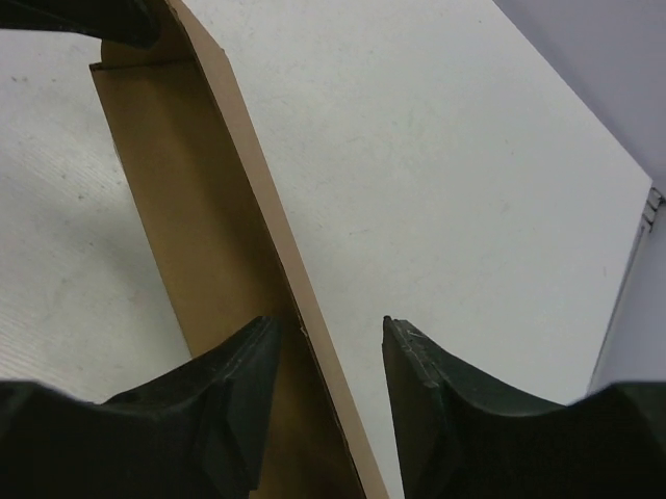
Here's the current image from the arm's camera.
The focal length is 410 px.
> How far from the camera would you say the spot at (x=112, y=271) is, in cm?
33.0 cm
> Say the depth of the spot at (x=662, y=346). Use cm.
54.4 cm
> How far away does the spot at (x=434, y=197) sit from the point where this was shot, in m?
0.468 m
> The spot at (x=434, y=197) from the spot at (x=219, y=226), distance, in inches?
12.9 in
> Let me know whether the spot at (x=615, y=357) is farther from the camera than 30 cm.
Yes
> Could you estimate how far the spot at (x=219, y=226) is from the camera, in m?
0.192 m
